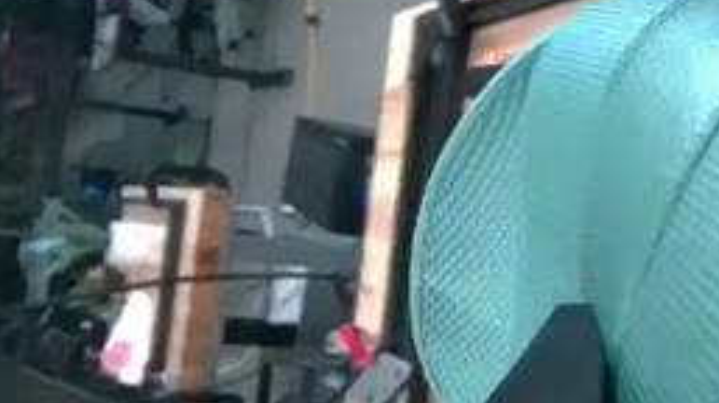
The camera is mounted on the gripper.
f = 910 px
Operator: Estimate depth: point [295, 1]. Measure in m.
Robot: 4.5 m
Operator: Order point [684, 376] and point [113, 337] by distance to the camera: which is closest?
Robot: point [684, 376]
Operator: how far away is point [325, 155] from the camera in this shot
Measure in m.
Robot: 2.3 m
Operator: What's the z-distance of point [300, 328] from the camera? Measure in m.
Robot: 3.2 m
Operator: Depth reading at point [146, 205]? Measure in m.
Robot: 2.1 m
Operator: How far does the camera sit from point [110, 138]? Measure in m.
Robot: 5.2 m
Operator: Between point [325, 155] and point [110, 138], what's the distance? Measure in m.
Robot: 3.2 m
